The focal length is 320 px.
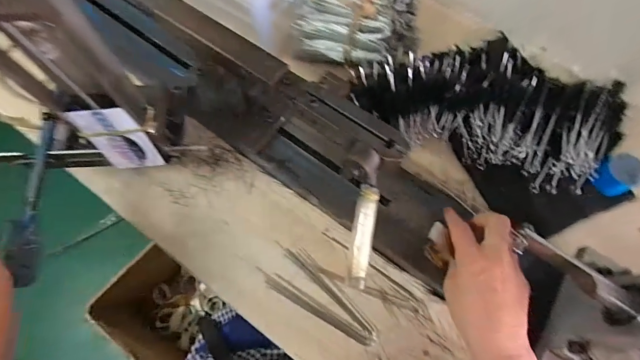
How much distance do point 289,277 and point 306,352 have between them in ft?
0.283

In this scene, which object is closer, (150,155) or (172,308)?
(150,155)

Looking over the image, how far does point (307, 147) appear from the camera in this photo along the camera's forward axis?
0.423 meters

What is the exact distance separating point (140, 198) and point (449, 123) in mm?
433

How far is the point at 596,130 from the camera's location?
421 mm

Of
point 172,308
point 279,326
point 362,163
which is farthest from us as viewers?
point 172,308

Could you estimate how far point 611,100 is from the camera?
40.1 cm

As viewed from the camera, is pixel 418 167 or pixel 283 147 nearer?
pixel 283 147

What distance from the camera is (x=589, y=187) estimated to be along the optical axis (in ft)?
1.446

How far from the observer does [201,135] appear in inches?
18.78

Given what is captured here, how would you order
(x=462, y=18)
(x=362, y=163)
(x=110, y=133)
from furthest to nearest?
(x=462, y=18), (x=110, y=133), (x=362, y=163)

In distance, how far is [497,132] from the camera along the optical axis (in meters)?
0.451

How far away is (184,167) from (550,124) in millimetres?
494

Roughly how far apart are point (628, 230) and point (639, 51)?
0.290 metres

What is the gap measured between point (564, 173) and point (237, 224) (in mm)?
442

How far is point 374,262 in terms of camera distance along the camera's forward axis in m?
0.416

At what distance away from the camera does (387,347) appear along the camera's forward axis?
0.385 meters

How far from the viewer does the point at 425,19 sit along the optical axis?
2.039 feet

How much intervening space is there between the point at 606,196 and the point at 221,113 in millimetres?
538

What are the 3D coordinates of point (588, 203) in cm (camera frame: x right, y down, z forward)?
(36.9, 3.3, 44.6)

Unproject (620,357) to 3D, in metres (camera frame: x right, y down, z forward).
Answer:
(0.259, 0.152, 0.279)

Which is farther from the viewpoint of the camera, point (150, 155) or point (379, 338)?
point (379, 338)

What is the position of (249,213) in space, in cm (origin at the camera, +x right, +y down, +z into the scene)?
(-9.3, 4.5, 43.2)
